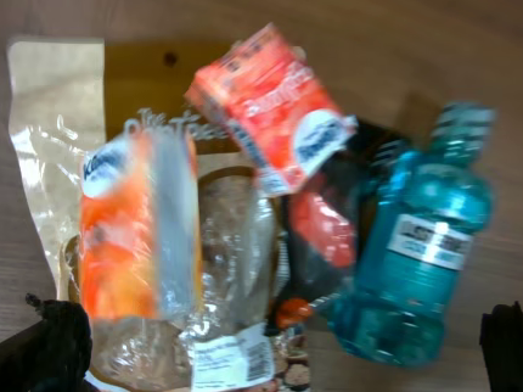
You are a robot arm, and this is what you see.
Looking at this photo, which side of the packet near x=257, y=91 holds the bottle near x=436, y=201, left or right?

right

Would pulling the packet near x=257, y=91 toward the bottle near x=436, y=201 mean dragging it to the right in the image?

yes

